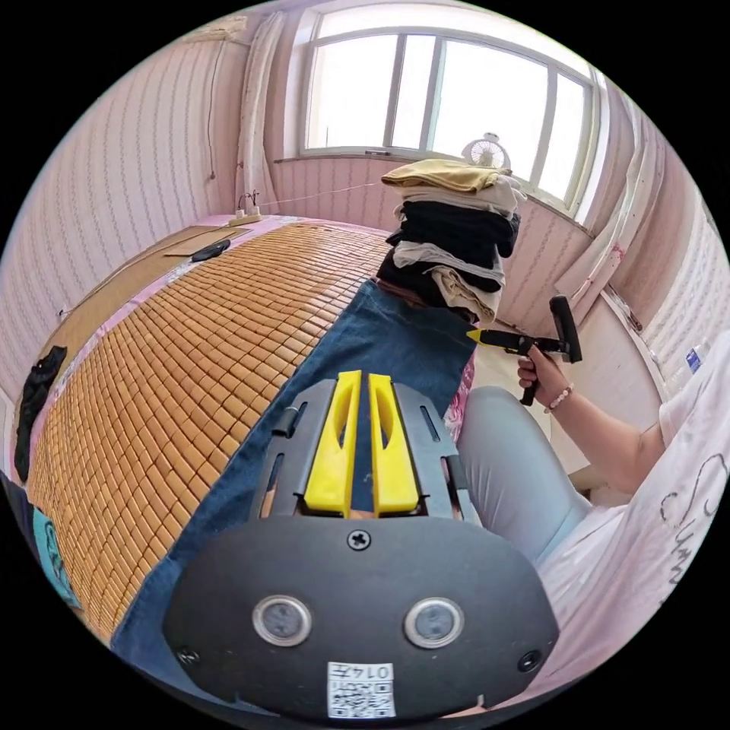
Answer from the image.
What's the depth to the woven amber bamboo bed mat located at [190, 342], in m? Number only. 0.377
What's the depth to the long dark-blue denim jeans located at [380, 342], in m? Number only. 0.391
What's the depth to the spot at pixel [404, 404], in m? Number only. 0.099
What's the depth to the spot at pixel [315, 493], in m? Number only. 0.062
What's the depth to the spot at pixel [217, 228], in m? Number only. 0.947
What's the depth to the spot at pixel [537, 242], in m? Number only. 0.964
